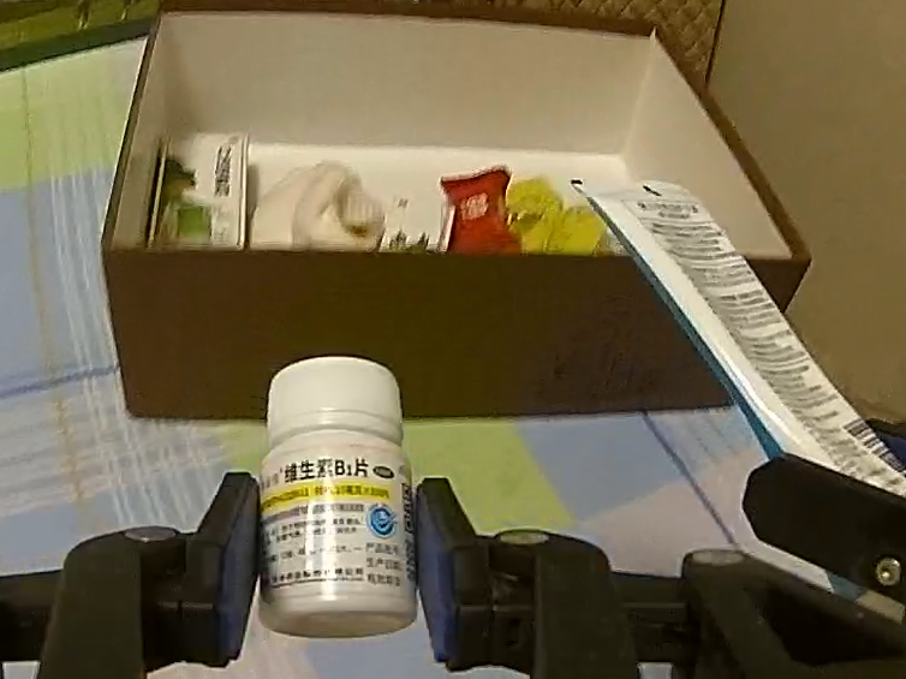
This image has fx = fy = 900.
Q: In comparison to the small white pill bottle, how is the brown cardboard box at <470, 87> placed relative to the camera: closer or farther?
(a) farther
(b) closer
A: (a)
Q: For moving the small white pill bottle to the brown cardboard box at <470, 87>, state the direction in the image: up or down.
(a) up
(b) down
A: (a)
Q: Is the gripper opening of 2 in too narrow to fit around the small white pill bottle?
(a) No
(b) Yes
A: (a)
